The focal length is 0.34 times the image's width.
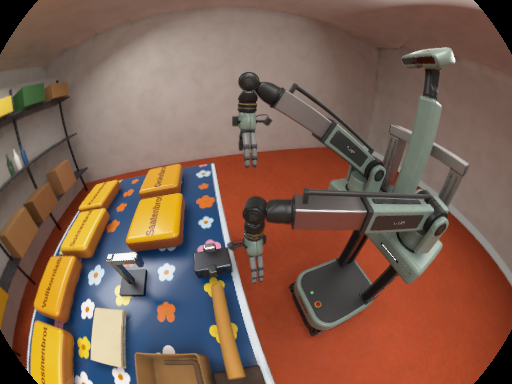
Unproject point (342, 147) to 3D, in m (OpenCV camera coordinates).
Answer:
(0.307, -0.158, 0.556)

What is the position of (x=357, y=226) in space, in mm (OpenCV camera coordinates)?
(275, 93, 414)

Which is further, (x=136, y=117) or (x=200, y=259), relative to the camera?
(x=136, y=117)

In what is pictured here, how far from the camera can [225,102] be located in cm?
296.9

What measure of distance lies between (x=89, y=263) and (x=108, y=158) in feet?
11.005

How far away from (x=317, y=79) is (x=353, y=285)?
12.558ft

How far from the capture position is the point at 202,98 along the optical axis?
110.30 inches

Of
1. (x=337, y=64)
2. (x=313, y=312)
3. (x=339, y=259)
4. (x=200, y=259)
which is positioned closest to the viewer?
(x=200, y=259)

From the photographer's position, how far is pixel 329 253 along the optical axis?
156.6 cm

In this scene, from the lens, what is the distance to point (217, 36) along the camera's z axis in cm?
219.2

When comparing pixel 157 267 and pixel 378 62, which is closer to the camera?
pixel 157 267

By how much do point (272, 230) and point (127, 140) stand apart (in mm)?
3209

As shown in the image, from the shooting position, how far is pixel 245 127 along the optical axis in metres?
0.498

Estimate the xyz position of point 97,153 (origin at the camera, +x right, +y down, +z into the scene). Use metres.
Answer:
(-3.369, -0.818, 2.579)

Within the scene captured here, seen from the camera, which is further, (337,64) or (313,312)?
(337,64)

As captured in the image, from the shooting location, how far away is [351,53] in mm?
2843

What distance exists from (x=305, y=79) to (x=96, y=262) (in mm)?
4126

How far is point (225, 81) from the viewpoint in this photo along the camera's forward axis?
2.740m

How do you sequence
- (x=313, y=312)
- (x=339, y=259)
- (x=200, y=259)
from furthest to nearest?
(x=339, y=259) > (x=313, y=312) > (x=200, y=259)

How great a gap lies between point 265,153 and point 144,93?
2750mm

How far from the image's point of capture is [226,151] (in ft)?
11.588

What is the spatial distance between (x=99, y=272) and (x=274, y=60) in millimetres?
3802

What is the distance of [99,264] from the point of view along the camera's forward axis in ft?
1.804
